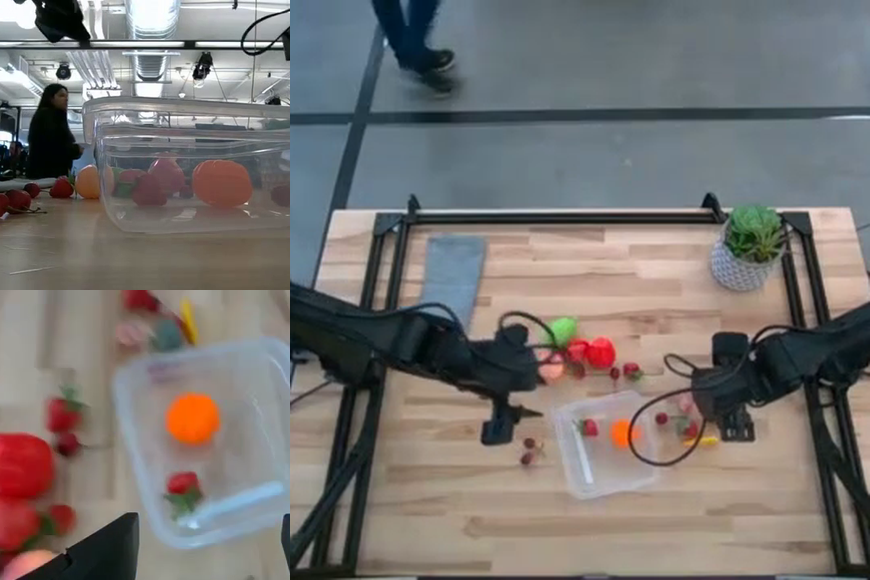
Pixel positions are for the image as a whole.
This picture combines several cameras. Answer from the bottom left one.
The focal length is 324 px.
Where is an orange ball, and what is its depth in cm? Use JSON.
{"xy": [193, 418], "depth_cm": 29.8}
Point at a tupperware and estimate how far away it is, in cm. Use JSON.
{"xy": [207, 536], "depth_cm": 23.3}
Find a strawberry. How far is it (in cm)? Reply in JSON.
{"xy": [181, 483], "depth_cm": 28.3}
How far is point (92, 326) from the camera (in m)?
0.38
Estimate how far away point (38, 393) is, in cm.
34.4
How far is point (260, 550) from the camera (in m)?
0.30
